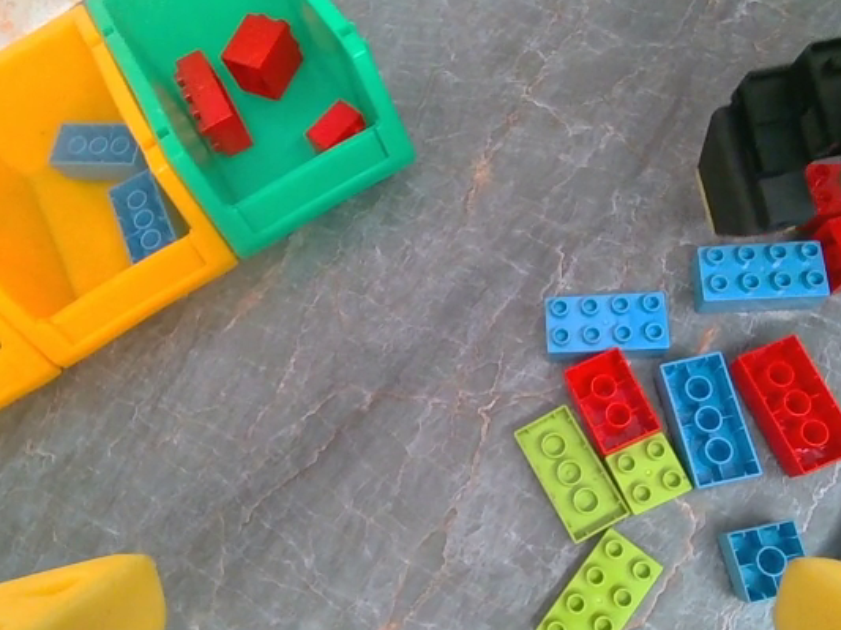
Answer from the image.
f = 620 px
In the camera image, which way does the gripper travel when it goes straight from the lime eight-stud brick at (601, 599) over to the long red brick at (796, 405): left or right?
right
Would cropping away the right half of this picture keep the long blue brick at (712, 417) in view?
no
